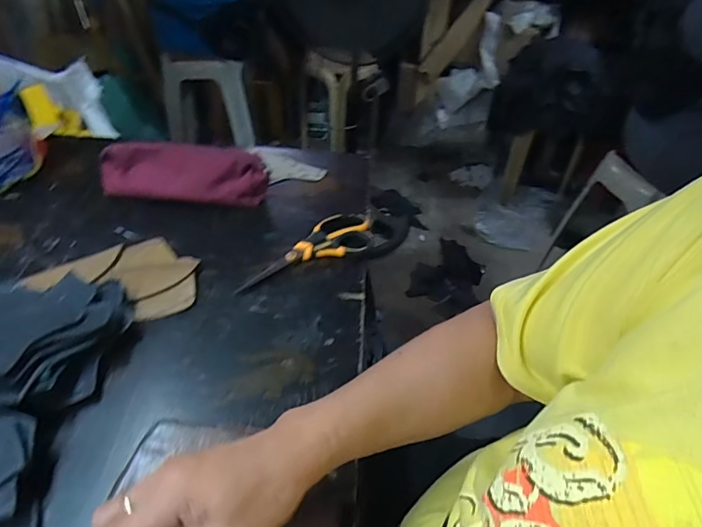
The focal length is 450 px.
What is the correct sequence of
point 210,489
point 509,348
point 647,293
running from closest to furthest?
point 647,293
point 210,489
point 509,348

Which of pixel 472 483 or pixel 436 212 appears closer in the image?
pixel 472 483

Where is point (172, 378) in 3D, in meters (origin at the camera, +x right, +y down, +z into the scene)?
(-0.172, 0.110, 0.432)

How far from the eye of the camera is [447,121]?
1856 mm

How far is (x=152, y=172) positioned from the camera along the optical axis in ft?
2.035

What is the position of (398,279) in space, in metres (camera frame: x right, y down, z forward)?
(0.163, 0.055, 1.555)

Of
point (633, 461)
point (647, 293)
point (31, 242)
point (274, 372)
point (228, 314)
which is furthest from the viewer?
point (31, 242)

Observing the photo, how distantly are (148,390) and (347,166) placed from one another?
0.494m

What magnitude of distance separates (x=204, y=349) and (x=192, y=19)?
5.524ft

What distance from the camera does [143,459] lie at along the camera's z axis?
14.24 inches

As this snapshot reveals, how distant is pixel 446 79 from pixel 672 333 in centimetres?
186.5

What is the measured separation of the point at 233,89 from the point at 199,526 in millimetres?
1674

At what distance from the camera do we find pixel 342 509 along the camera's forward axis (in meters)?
0.354

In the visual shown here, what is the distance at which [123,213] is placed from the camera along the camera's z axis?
620 mm

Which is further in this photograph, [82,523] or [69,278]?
[69,278]

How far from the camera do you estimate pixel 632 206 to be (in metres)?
1.067

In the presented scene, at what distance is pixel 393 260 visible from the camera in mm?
1607

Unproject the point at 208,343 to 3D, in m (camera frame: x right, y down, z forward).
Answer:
(-0.147, 0.083, 0.467)

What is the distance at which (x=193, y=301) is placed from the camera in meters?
0.501

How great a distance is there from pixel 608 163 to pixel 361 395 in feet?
3.555

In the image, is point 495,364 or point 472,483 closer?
point 472,483

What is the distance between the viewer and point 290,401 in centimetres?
42.2

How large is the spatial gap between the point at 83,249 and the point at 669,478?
0.623 m
